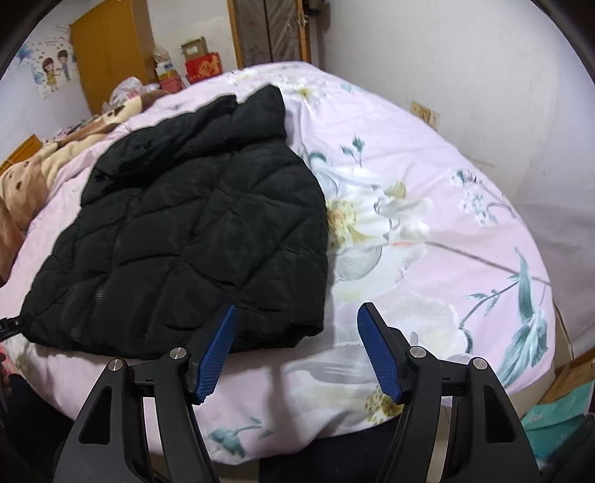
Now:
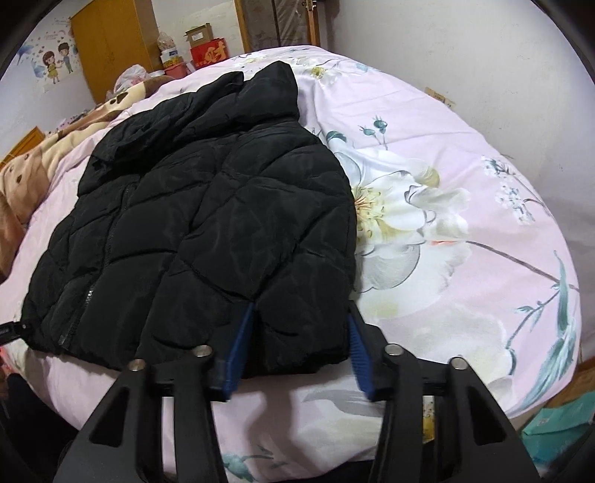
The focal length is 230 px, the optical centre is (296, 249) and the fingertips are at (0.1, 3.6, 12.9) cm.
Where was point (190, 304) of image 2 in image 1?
[191, 294]
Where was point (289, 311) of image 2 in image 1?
[271, 294]
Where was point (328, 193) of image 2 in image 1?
[305, 205]
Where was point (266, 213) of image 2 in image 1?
[255, 221]
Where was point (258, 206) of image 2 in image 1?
[249, 216]
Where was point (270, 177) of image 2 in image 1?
[260, 193]
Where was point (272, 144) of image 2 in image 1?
[262, 165]
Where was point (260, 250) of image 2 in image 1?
[249, 248]
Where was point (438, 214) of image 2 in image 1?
[402, 221]
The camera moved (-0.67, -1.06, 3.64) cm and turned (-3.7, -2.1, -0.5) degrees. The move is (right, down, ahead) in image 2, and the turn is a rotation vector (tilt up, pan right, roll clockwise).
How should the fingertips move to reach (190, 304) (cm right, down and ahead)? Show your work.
In image 1: (191, 294)
Lens distortion: significant, but it mostly cancels in the depth
Corrected for the turn = (191, 294) rotated by (3.7, 2.1, 0.5) degrees = (202, 277)
Shift in y = 277 - 304 = -27 px
Pixels from centre = 277 - 249 = 28 px
Depth = (focal length * move down - pixels from centre * move ahead) / shift = (230 * (-1.06) - 28 * 3.64) / (-27) = (-243.8 - 101.92) / (-27) = -345.72 / (-27) = 12.8 cm
Right of the camera: about -6.5 cm
Down from the camera: about 3.4 cm
From the fingertips = (right, down, depth) - fingertips = (-6.5, 3.4, 12.8) - (0.1, 3.6, 12.9) = (-6.6, -0.2, -0.1) cm
Between the fingers? no
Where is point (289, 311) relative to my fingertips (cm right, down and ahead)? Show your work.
In image 1: (271, 294)
Lens distortion: small
Corrected for the turn = (271, 294) rotated by (3.7, 2.1, 0.5) degrees = (279, 278)
Shift in y = 278 - 311 = -33 px
Pixels from centre = 278 - 249 = 29 px
Depth = (focal length * move down - pixels from centre * move ahead) / shift = (230 * (-1.06) - 29 * 3.64) / (-33) = (-243.8 - 105.56) / (-33) = -349.36 / (-33) = 10.6 cm
Right of the camera = (x - centre x) * depth / focal length = (289 - 296) * 10.6 / 230 = -0.3 cm
Down from the camera = (y - centre y) * depth / focal length = (311 - 249) * 10.6 / 230 = 2.9 cm
From the fingertips = (right, down, depth) - fingertips = (-0.3, 2.9, 10.6) - (0.1, 3.6, 12.9) = (-0.4, -0.7, -2.3) cm
Between the fingers? maybe
